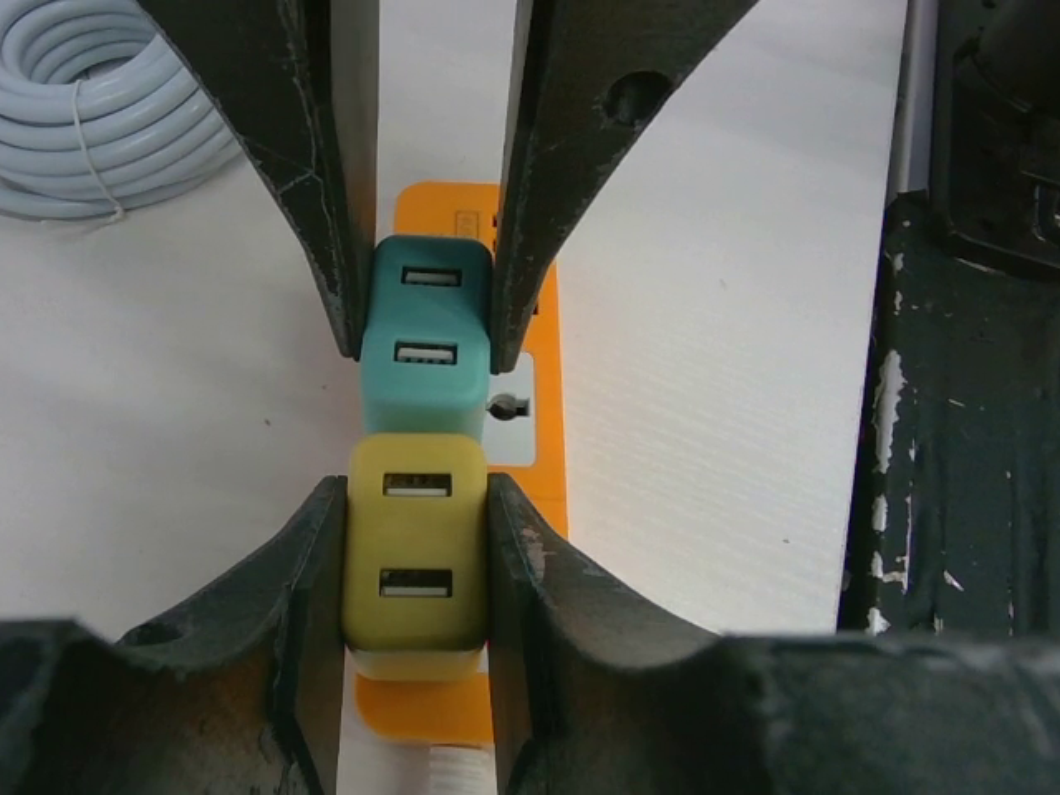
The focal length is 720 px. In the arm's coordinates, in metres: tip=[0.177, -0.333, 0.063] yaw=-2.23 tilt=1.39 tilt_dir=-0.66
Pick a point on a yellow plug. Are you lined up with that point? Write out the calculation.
Yellow plug: pixel (414, 530)
Going straight down, the gripper lands at: (419, 489)
Gap right in the picture ~ -0.001 m
Gap up in the picture ~ -0.016 m
Picture right, in the arm's axes = (cos(yaw), sin(yaw)) = (cos(-2.23), sin(-2.23)) = (-0.612, -0.790)
Picture up, in the arm's axes = (-sin(yaw), cos(yaw)) = (0.790, -0.612)
Move = gap right * picture right + gap up * picture up = -0.001 * (-0.612, -0.790) + (-0.016) * (0.790, -0.612) = (-0.012, 0.011) m
New position = tip + move = (0.177, -0.333) + (-0.012, 0.011) = (0.165, -0.322) m
Distance to move = sqrt((-0.012)**2 + 0.011**2) = 0.016 m
Lined up (within 0.02 m)? 0.016 < 0.02, so yes
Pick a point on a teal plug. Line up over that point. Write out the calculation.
Teal plug: pixel (424, 356)
Going straight down, the gripper lands at: (419, 489)
Gap right in the picture ~ 0.001 m
Gap up in the picture ~ 0.020 m
Picture right, in the arm's axes = (cos(yaw), sin(yaw)) = (cos(-2.23), sin(-2.23)) = (-0.612, -0.790)
Picture up, in the arm's axes = (-sin(yaw), cos(yaw)) = (0.790, -0.612)
Move = gap right * picture right + gap up * picture up = 0.001 * (-0.612, -0.790) + 0.020 * (0.790, -0.612) = (0.015, -0.013) m
New position = tip + move = (0.177, -0.333) + (0.015, -0.013) = (0.192, -0.346) m
Distance to move = sqrt(0.015**2 + (-0.013)**2) = 0.01985 m
Lined up before moving (within 0.02 m)? 0.01985 < 0.02, so yes
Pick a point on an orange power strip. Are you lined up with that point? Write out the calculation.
Orange power strip: pixel (434, 713)
Going straight down, the gripper lands at: (419, 489)
Gap right in the picture ~ 0.004 m
Gap up in the picture ~ -0.041 m
Picture right, in the arm's axes = (cos(yaw), sin(yaw)) = (cos(-2.23), sin(-2.23)) = (-0.612, -0.790)
Picture up, in the arm's axes = (-sin(yaw), cos(yaw)) = (0.790, -0.612)
Move = gap right * picture right + gap up * picture up = 0.004 * (-0.612, -0.790) + (-0.041) * (0.790, -0.612) = (-0.035, 0.022) m
New position = tip + move = (0.177, -0.333) + (-0.035, 0.022) = (0.142, -0.311) m
Distance to move = sqrt((-0.035)**2 + 0.022**2) = 0.041 m
Lined up (within 0.02 m)? 0.041 >= 0.02, so no
